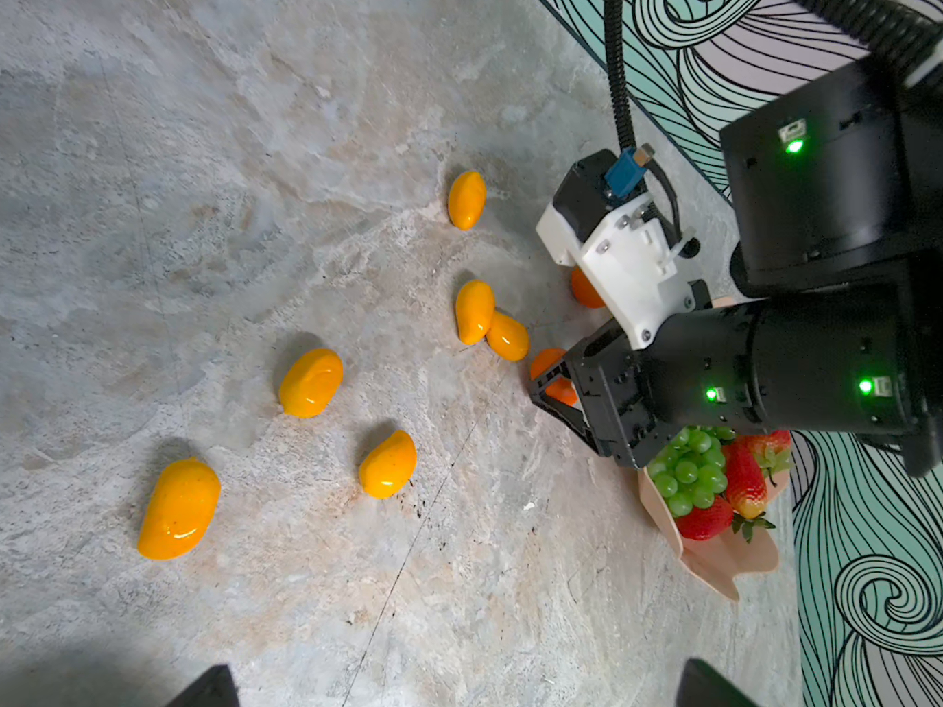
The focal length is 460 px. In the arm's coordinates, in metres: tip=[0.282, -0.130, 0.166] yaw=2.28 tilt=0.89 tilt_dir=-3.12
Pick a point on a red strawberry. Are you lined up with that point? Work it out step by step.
Red strawberry: pixel (704, 523)
Going straight down, the gripper lands at: (253, 581)
Offset right in the picture: about 0.351 m
Offset up in the picture: about 0.016 m
Picture right, in the arm's axes = (cos(yaw), sin(yaw)) = (cos(2.28), sin(2.28)) = (-0.651, 0.759)
Picture up, in the arm's axes = (-sin(yaw), cos(yaw)) = (-0.759, -0.651)
Move = offset right * picture right + offset up * picture up = 0.351 * (-0.651, 0.759) + 0.016 * (-0.759, -0.651) = (-0.241, 0.256) m
New position = tip + move = (0.282, -0.130) + (-0.241, 0.256) = (0.041, 0.126) m
Length of the move = sqrt((-0.241)^2 + 0.256^2) = 0.352 m
Lined up (within 0.02 m)? 0.352 >= 0.02, so no
